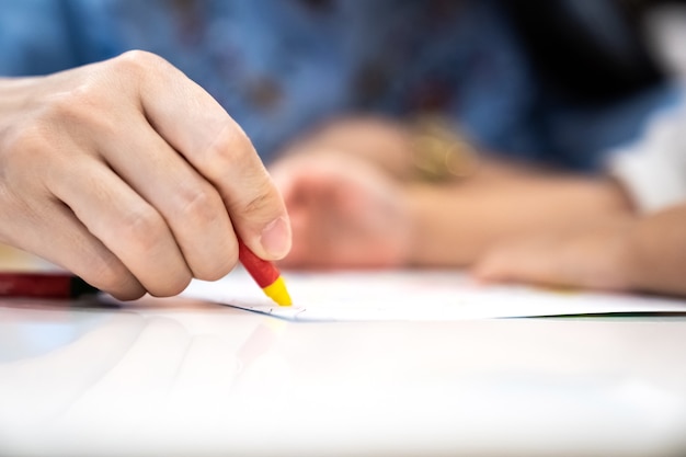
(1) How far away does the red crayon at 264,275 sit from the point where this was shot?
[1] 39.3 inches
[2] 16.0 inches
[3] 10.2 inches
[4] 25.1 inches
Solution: 2
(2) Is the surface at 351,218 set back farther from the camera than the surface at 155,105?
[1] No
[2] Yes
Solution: 2
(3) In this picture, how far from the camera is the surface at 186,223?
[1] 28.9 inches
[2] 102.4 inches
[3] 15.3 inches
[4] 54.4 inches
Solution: 3
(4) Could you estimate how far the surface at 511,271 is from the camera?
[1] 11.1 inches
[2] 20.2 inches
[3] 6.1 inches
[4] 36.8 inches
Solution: 2
